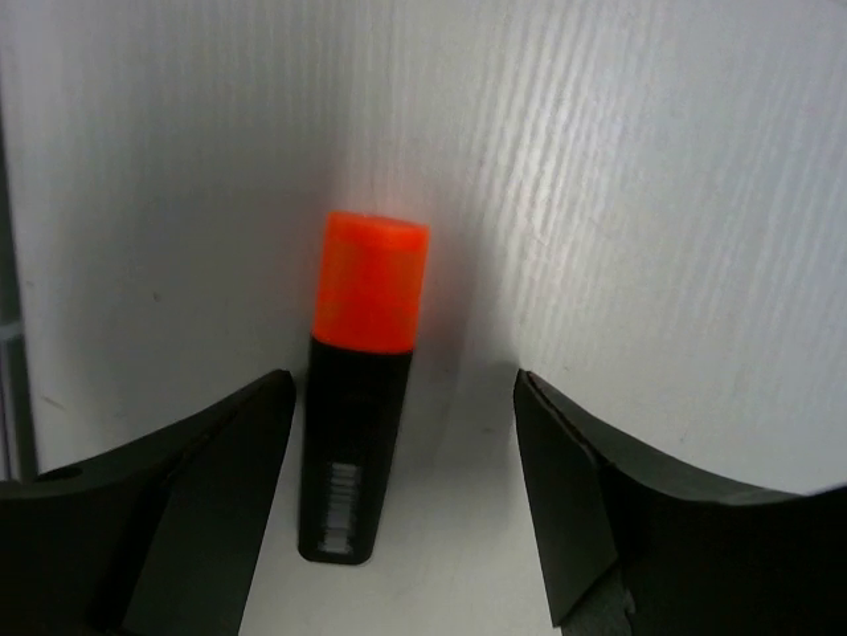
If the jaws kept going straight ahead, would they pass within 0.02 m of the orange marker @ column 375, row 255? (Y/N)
N

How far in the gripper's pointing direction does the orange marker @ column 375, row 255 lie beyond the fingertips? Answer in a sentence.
In the gripper's forward direction, the gap from the tips to the orange marker @ column 375, row 255 measures 1.1 cm.

